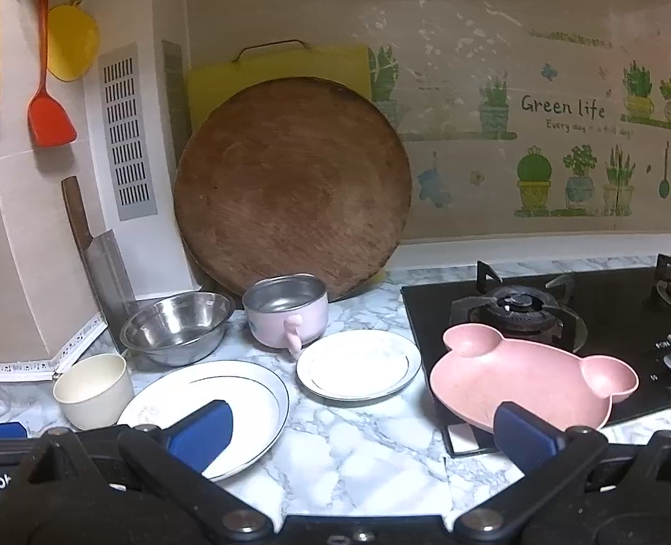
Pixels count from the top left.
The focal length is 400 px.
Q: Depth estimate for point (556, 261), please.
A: 758 millimetres
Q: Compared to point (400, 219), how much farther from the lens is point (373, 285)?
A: 109 millimetres
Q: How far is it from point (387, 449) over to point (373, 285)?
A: 405 millimetres
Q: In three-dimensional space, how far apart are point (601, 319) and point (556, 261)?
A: 260 millimetres
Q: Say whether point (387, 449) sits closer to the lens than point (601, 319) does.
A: Yes
